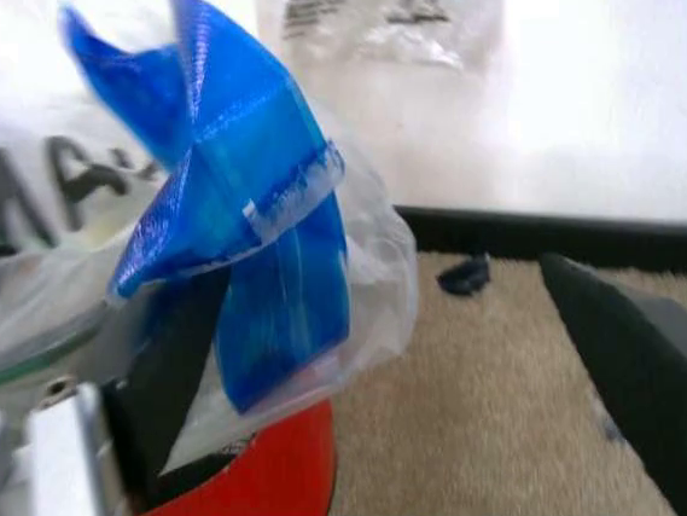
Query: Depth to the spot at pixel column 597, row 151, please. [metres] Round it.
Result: 0.39 metres.
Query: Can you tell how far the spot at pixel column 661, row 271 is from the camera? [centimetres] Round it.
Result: I'd say 42 centimetres.
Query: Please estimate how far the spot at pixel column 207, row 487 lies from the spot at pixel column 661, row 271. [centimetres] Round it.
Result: I'd say 47 centimetres.
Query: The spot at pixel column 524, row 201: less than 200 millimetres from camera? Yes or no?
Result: No
